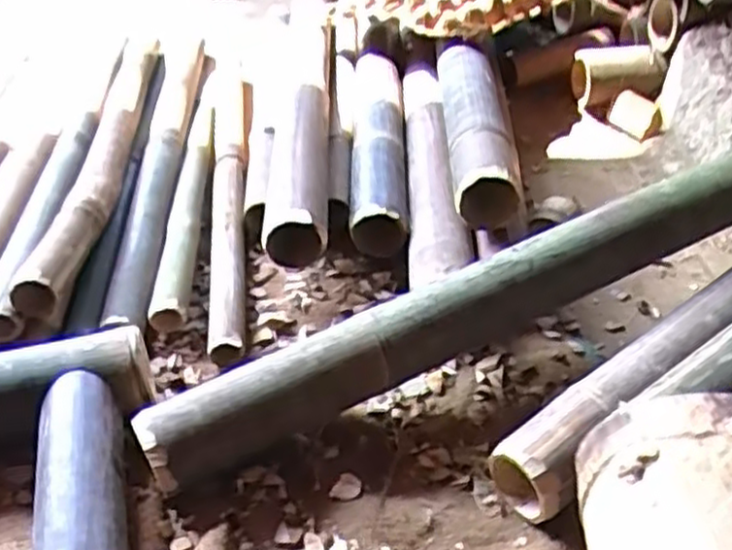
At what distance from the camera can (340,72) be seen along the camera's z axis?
3.675ft

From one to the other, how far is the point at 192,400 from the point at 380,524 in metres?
0.178

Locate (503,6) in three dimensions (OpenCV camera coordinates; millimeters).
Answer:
(186, -364, 1054)

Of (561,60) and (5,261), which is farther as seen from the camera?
(561,60)

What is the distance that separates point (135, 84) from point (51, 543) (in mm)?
714

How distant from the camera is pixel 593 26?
1.254m

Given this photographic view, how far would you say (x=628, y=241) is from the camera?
72.4 centimetres

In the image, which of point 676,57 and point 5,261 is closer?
point 5,261

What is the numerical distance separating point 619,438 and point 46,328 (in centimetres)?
62.5

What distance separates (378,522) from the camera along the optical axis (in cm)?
61.0

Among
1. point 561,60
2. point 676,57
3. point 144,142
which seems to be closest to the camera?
point 144,142

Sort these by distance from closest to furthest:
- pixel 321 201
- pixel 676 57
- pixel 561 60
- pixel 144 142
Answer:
1. pixel 321 201
2. pixel 144 142
3. pixel 676 57
4. pixel 561 60

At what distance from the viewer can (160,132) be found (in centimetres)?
94.7

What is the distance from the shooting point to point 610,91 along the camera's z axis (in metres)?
1.097

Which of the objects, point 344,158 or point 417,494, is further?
point 344,158

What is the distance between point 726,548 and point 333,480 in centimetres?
48.0

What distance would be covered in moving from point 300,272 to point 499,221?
21.9cm

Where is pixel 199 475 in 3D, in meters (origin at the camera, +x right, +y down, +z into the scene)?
(-0.134, 0.161, 0.625)

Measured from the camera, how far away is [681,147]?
1.018 meters

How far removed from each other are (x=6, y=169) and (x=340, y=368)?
0.509 meters

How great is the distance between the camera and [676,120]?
3.402 ft

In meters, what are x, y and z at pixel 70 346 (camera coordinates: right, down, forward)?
(-0.252, 0.061, 0.661)

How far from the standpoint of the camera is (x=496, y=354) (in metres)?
0.760
